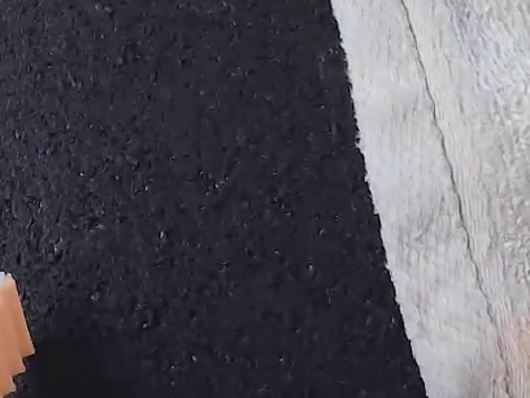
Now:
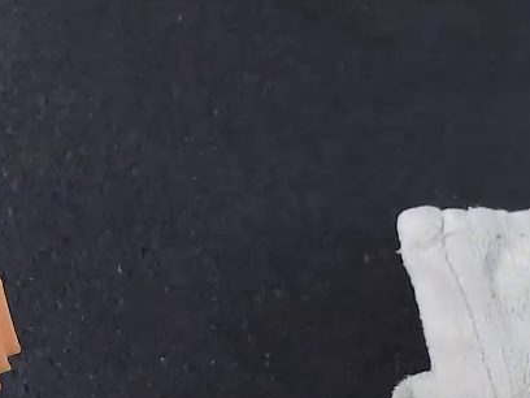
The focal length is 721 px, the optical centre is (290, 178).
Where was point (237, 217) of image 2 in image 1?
out of view
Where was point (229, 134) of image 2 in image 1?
out of view
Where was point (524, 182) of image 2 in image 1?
out of view
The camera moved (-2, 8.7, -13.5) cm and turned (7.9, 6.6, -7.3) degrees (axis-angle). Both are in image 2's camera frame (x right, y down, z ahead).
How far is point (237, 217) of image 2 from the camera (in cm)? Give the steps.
Match in image 1: out of view, so can't triangulate
Depth ≈ 21.1 cm
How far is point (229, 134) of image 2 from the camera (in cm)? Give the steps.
Match in image 1: out of view, so can't triangulate
Depth ≈ 22.2 cm
